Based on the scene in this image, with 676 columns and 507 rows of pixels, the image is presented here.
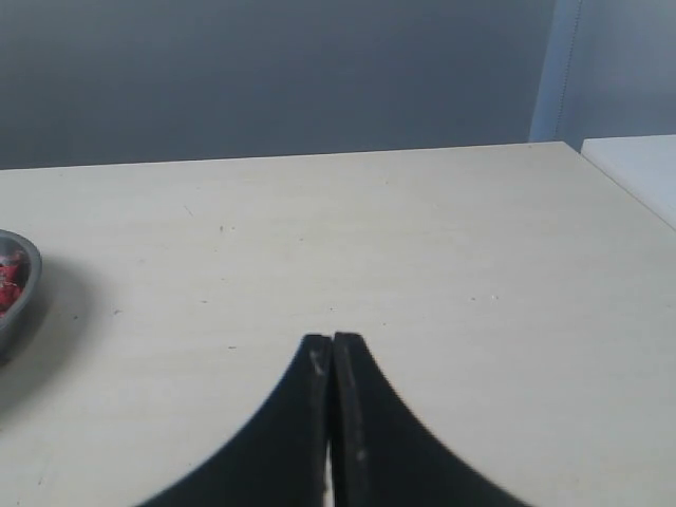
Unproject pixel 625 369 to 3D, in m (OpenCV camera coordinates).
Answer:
(0.198, 0.094, 0.359)

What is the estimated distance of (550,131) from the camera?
0.869 m

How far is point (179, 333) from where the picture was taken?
39.5 cm

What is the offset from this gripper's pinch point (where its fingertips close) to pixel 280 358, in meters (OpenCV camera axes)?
(-0.039, 0.059, 0.251)

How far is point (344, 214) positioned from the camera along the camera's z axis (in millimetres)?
538

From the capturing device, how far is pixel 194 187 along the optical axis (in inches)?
23.45

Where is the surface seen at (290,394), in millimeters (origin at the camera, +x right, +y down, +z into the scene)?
(-8, 27, 88)

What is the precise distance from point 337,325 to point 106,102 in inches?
24.12

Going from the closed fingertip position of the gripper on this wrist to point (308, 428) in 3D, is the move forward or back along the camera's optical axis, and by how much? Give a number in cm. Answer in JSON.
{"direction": "back", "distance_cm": 4.3}

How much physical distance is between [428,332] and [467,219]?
0.175 metres

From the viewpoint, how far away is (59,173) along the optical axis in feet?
2.064

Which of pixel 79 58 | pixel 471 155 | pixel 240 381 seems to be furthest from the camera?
pixel 79 58

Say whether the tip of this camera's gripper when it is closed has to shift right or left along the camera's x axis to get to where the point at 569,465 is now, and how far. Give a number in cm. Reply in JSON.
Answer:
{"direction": "right", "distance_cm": 13.4}

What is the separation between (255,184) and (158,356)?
269mm

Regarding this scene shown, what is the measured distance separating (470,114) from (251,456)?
33.04 inches

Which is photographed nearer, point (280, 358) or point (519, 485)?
point (519, 485)

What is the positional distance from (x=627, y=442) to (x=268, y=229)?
1.117 ft

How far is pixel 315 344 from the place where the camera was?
0.356 ft

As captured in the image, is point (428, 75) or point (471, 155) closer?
point (471, 155)

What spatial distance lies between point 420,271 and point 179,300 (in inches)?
8.10

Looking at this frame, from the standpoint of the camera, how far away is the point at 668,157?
618mm

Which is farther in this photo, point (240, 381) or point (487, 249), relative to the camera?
point (487, 249)

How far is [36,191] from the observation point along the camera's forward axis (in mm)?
591

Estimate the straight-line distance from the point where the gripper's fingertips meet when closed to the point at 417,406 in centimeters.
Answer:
23.5

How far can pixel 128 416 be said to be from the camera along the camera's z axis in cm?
33.2

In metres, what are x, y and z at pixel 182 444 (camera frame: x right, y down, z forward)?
(-0.092, 0.128, 0.315)

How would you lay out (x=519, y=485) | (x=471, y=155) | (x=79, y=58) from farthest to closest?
(x=79, y=58), (x=471, y=155), (x=519, y=485)
